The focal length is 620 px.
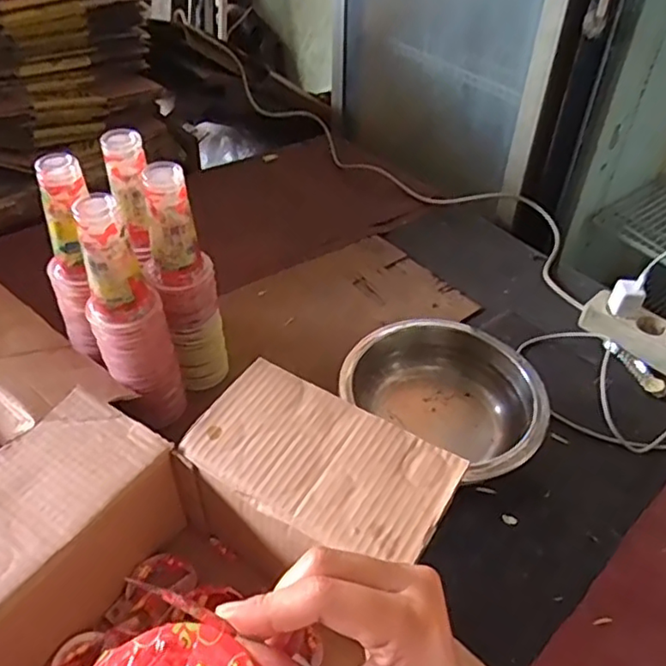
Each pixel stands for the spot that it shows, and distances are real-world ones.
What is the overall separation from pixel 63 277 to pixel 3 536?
0.270m

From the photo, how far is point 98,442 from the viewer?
54.5cm

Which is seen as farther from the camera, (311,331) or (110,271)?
(311,331)

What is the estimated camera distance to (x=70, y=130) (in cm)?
105.5

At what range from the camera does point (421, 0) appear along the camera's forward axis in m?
1.098

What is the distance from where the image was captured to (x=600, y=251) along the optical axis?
1.210 metres

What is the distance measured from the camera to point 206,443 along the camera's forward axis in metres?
0.548

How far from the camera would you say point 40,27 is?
3.155ft

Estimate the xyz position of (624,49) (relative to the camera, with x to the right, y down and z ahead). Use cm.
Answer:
(42.0, -40.9, 88.8)

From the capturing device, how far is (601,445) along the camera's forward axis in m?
0.726

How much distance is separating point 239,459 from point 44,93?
31.20 inches

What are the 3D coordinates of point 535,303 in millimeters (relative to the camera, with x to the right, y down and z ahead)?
(300, -44, 914)

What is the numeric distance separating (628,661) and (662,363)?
15.81 inches

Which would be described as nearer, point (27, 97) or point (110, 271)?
point (110, 271)

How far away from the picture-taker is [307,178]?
3.694ft

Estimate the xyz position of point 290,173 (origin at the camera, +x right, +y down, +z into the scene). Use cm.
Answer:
(-7.8, -29.4, 113.6)

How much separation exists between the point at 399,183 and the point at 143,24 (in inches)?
21.81

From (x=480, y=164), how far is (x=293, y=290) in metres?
0.552

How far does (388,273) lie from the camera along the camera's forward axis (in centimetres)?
93.9

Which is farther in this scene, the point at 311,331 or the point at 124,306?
the point at 311,331

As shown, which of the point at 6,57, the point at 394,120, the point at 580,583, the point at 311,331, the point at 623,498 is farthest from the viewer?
the point at 394,120

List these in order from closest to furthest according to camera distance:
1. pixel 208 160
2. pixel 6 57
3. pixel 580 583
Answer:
1. pixel 580 583
2. pixel 6 57
3. pixel 208 160

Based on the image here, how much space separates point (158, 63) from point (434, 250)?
0.643 meters
